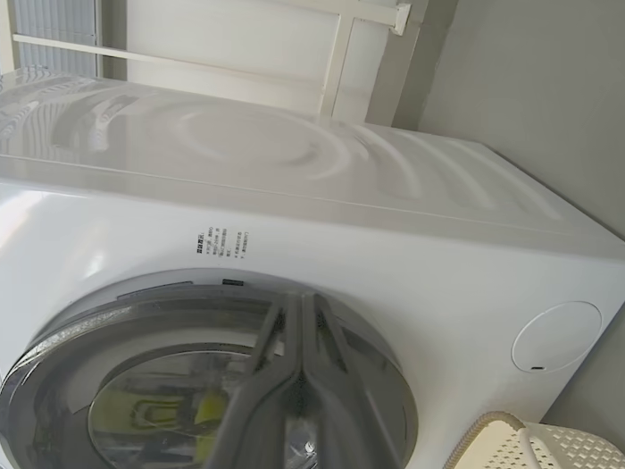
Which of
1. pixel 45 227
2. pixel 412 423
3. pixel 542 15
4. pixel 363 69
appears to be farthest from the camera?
pixel 363 69

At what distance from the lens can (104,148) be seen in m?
0.433

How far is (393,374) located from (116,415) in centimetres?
30.4

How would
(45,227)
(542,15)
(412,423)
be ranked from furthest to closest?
(542,15), (412,423), (45,227)

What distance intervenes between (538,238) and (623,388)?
214 mm

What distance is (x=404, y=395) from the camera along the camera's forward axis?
0.458m

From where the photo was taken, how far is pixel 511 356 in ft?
1.683

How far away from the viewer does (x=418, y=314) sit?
46.5 centimetres

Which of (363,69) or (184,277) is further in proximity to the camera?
(363,69)

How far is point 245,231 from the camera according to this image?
0.393 m

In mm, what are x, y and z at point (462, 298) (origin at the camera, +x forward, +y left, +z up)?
(463, -155, -67)

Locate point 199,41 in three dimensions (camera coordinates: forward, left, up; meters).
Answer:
(1.032, 0.273, 0.466)

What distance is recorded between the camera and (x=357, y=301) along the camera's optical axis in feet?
1.470

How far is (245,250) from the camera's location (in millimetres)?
402

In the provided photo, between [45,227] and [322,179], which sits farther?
[322,179]

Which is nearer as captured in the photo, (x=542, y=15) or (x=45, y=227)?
(x=45, y=227)

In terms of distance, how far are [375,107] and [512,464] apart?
83.7 centimetres

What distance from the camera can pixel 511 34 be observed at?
755 millimetres

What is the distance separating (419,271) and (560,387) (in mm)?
274

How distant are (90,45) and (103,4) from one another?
9.7cm

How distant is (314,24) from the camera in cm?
103.6

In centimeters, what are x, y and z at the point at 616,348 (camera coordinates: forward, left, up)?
(52.8, -35.9, -13.5)

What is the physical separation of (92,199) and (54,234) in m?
0.050
